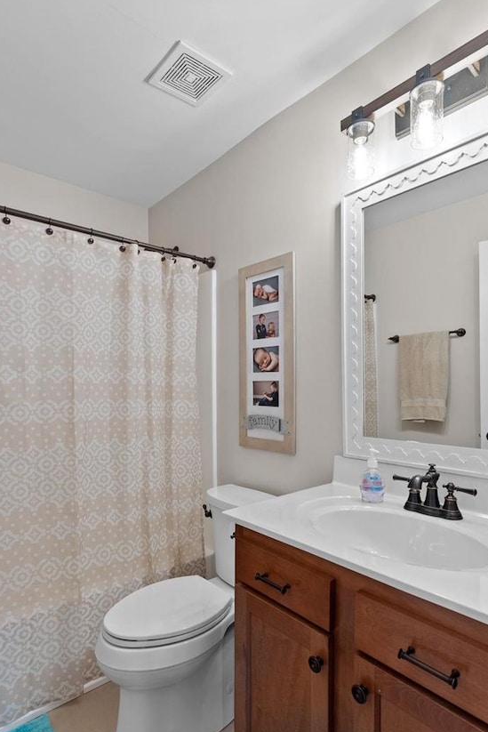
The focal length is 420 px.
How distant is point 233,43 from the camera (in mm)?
1474

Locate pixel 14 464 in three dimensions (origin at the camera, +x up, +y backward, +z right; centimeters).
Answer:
(-39, -166, -91)

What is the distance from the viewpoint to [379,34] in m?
1.44

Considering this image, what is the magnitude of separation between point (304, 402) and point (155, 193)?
1.69m

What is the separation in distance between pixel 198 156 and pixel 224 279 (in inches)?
26.1

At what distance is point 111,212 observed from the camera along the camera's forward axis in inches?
104

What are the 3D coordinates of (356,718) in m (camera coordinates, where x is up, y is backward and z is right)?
(-0.76, -0.91, 0.24)

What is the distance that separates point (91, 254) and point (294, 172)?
0.97 meters

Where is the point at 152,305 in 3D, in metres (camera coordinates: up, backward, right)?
(0.30, -2.09, -0.46)

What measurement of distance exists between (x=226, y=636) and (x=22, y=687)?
32.0 inches

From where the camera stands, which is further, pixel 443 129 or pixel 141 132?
pixel 141 132

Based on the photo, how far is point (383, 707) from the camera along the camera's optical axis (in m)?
0.86

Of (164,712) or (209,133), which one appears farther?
(209,133)

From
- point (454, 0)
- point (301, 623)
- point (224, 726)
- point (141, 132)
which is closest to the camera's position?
point (301, 623)

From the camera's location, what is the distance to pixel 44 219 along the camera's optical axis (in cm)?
174

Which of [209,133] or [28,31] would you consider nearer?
[28,31]

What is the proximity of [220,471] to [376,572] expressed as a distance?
1394mm

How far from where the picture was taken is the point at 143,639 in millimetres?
1345

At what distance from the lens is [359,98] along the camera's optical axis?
5.04ft

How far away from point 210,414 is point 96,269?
0.92m

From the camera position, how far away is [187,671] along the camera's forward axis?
139cm

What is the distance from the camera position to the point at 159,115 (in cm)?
185

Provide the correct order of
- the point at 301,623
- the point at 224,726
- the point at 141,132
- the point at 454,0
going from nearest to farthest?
the point at 301,623, the point at 454,0, the point at 224,726, the point at 141,132
